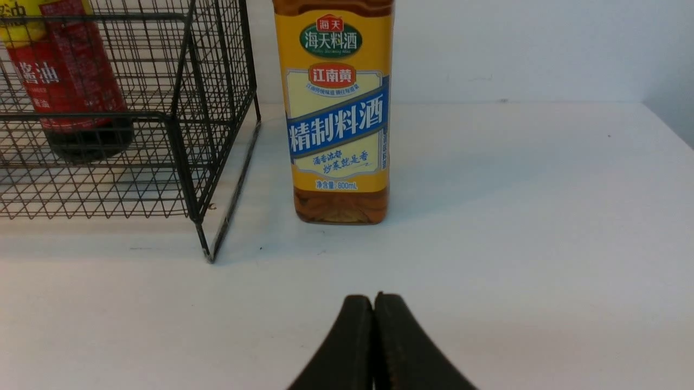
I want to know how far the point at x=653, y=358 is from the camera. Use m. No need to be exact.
0.29 m
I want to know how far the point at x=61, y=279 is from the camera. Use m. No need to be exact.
0.35 m
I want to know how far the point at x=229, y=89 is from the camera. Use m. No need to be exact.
0.44 m
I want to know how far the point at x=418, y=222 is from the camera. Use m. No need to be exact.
0.40 m
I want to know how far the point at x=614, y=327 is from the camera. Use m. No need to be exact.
0.31 m
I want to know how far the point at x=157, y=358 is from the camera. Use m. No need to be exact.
0.29 m
